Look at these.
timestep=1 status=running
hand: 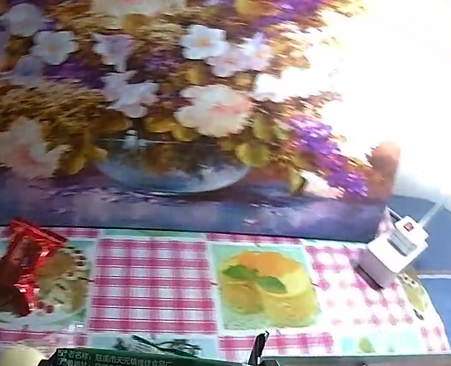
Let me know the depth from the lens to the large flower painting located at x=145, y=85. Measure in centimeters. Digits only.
37.1
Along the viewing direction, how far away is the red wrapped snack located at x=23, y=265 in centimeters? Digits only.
30.7
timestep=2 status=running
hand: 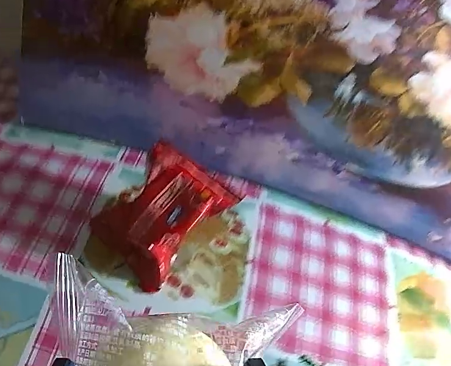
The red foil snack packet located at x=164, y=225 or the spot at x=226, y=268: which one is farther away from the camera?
spot at x=226, y=268
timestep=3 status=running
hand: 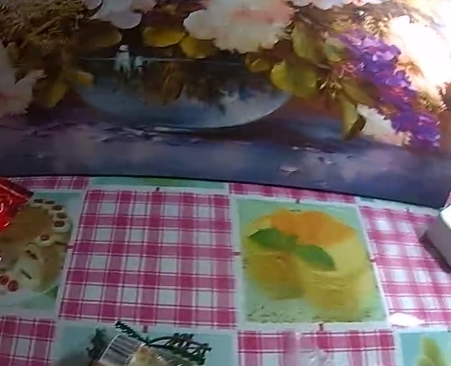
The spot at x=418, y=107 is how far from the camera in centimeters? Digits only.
30.8
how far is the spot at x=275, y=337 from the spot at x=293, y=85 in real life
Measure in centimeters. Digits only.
19.3
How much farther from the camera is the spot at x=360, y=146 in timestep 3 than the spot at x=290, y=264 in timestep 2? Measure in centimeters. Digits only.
4.8
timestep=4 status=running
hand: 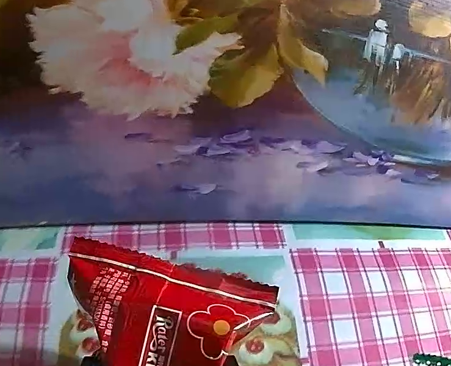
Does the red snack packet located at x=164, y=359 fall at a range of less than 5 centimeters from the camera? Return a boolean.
false
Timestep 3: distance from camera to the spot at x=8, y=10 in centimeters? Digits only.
24.3
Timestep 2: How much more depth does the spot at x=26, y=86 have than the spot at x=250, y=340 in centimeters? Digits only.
15.8
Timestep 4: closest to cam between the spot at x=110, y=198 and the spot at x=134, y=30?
spot at x=134, y=30
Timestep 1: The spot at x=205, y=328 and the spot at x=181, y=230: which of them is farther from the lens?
spot at x=181, y=230
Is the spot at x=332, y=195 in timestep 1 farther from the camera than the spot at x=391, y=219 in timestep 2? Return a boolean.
true
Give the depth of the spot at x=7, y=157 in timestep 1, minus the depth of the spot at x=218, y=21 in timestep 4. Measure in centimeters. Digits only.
21.7
